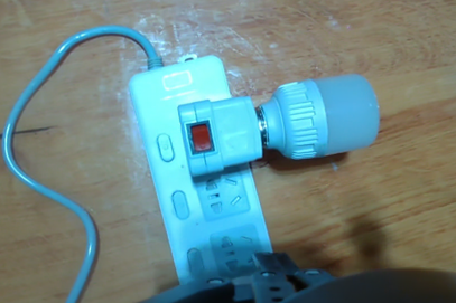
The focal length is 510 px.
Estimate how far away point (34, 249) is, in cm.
38.8
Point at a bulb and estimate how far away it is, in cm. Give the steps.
Position in the image: (318, 117)
Edges: (259, 127), (377, 107)
Size in the image = √((377 − 259)² + (127 − 107)²) = 120 px
True size ≈ 7.1 cm
Depth = focal length × true size / size in the image = 510 × 7.1 / 120 = 30.2 cm
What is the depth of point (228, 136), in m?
0.300
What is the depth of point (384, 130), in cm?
39.0
